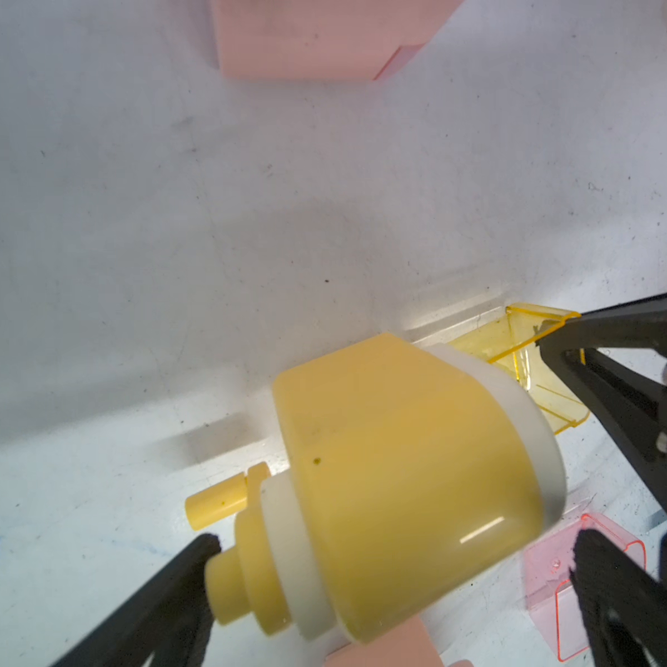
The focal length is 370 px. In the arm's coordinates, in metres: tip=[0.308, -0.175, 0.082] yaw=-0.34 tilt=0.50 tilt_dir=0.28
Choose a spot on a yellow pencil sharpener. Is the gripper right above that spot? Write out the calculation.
Yellow pencil sharpener: pixel (408, 462)
Spot straight below the gripper: (378, 545)
Gap right in the picture ≈ 0.002 m
Gap up in the picture ≈ 0.026 m
Picture right, in the arm's axes = (cos(yaw), sin(yaw)) = (cos(-0.34), sin(-0.34)) = (0.943, -0.333)
Picture up, in the arm's axes = (-sin(yaw), cos(yaw)) = (0.333, 0.943)
Move = gap right × picture right + gap up × picture up = 0.002 × (0.943, -0.333) + 0.026 × (0.333, 0.943) = (0.011, 0.024) m
Target = tip + move = (0.308, -0.175) + (0.011, 0.024) = (0.319, -0.151) m
Length of the move = √(0.011² + 0.024²) = 0.026 m
Lined up (within 0.02 m)? 0.026 ≥ 0.02, so no
